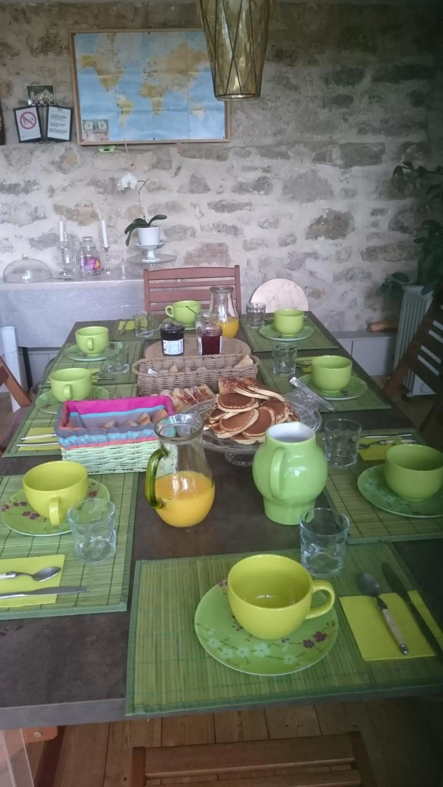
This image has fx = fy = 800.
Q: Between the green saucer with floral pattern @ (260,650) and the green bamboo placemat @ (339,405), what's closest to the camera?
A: the green saucer with floral pattern
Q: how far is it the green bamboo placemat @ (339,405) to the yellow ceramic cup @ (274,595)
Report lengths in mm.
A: 775 mm
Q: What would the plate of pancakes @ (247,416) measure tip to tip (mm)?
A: 268 mm
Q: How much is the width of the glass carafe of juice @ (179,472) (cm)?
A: 11.4 cm
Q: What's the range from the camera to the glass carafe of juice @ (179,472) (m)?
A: 1.436 m
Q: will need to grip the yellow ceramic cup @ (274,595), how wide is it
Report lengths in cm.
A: 12.9 cm
